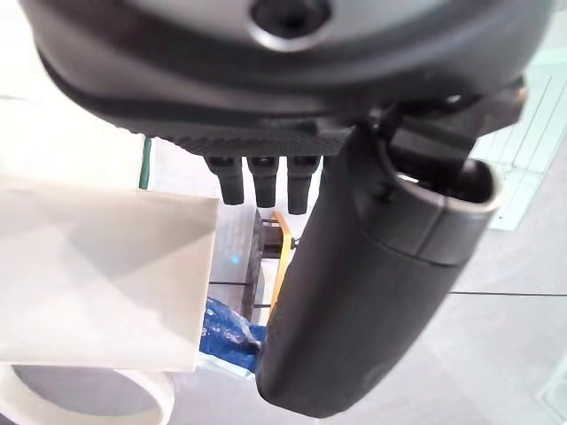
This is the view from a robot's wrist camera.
Question: What is the true 3D distance from pixel (236, 43) to pixel (415, 23)?
A: 0.03 meters
B: 0.05 meters
Answer: A

Question: If I'm looking through this camera, how far away is pixel (415, 23)? Roughly is fine.
Answer: 0.04 meters.

Question: Depth estimate for pixel (119, 190), please.
A: 0.04 meters
B: 0.01 meters
C: 0.09 meters
D: 0.02 meters
Answer: C

Question: Pixel (306, 320) and pixel (82, 242): which is further from the camera?
A: pixel (306, 320)
B: pixel (82, 242)
Answer: B

